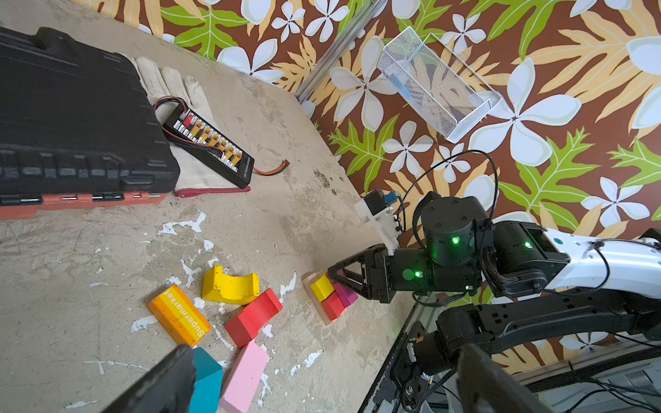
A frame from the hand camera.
(1) Depth reading at the tower seen at column 328, row 300? [meters] No need to be exact. Leave out the unit.
Solution: 0.41
(2) Estimate the camera's range to the point at column 110, row 161. [meters] No need to be exact. Leave out the unit.
Solution: 0.25
(3) camera to the point at column 131, row 374 distance pls
[meters] No need to be exact. Leave out the unit.
Solution: 0.22
(4) Say whether the point at column 277, row 79 is located less than 2 m from the camera that shot this. True or false?
Solution: true
(5) How far is the tower seen at column 328, row 300 located from the point at column 110, row 161? [meters] No need to be exact. Leave out the unit.
Solution: 0.31
(6) The point at column 277, row 79 from the point at column 131, row 374, distance? [meters] No need to be exact. Leave out the unit.
Solution: 0.81
(7) whether the point at column 433, row 53 is farther from the viewer than the point at column 359, row 149
True or false?
Solution: false
(8) What is the true 3D distance from the point at column 359, row 149 to the point at column 531, row 220? [meters] No need to be exact. Leave out the unit.
Solution: 0.50
